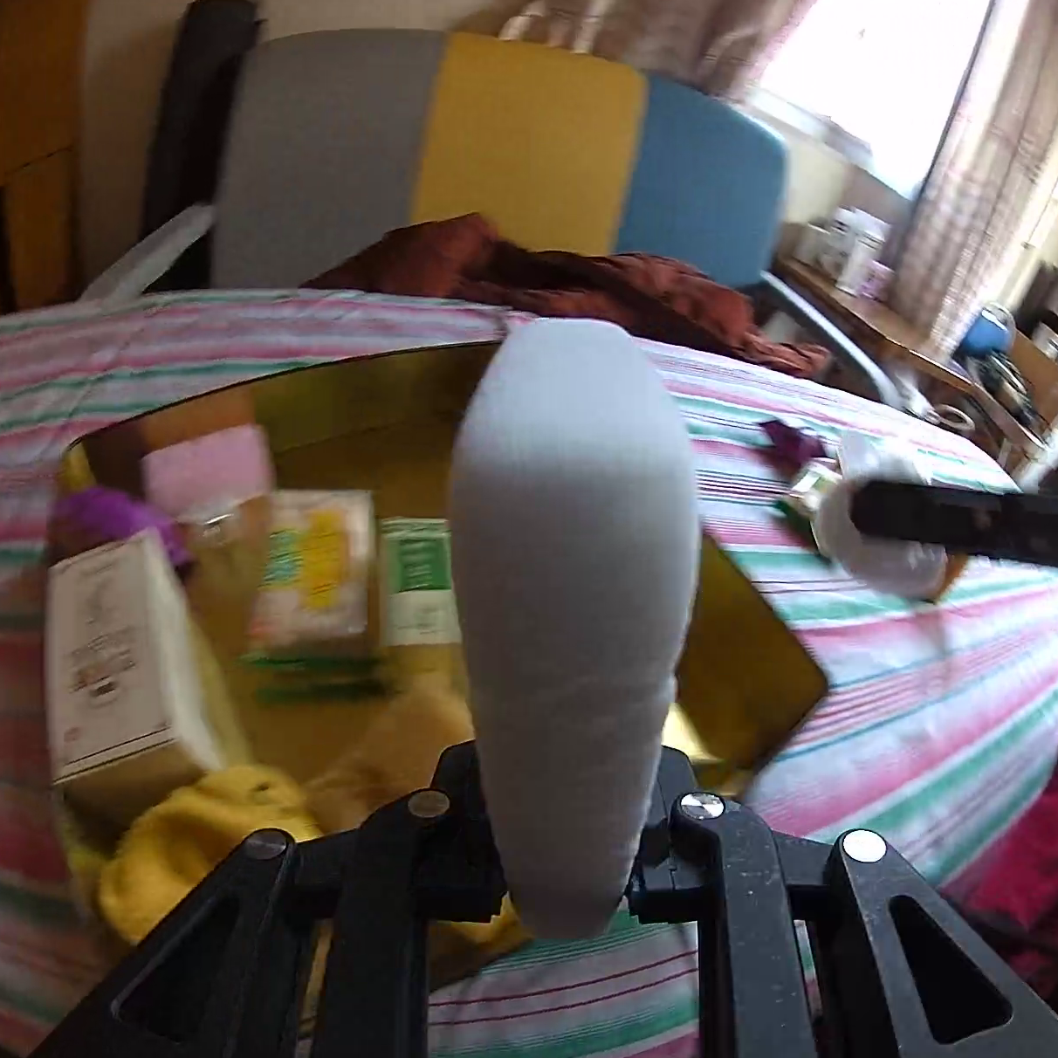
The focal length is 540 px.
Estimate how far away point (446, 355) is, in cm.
30.3
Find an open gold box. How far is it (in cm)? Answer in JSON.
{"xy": [745, 657], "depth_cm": 23.7}
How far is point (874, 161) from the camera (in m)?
1.084
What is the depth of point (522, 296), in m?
0.543
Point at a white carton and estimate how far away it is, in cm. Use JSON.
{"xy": [118, 646], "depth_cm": 13.3}
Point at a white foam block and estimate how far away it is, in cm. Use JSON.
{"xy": [573, 576], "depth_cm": 4.3}
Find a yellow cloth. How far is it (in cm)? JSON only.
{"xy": [207, 838], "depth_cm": 10.6}
